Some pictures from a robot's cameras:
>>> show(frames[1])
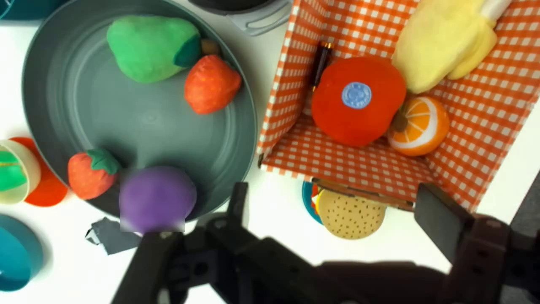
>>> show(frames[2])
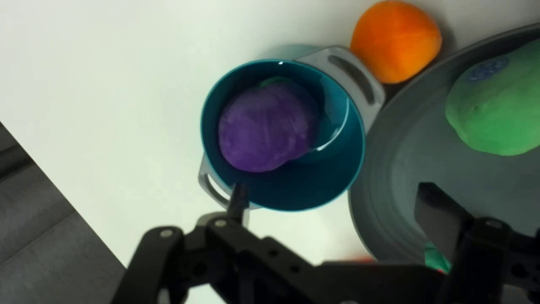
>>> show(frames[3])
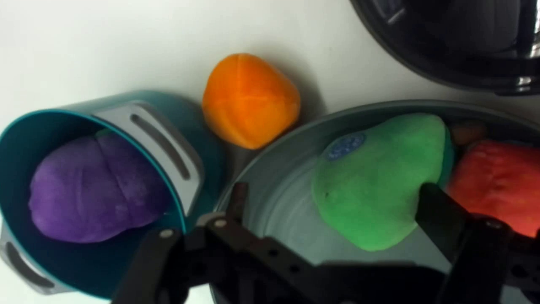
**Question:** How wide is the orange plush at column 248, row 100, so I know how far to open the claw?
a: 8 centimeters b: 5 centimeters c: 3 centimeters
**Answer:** b

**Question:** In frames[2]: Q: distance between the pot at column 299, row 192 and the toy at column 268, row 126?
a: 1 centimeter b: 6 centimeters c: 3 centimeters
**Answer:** b

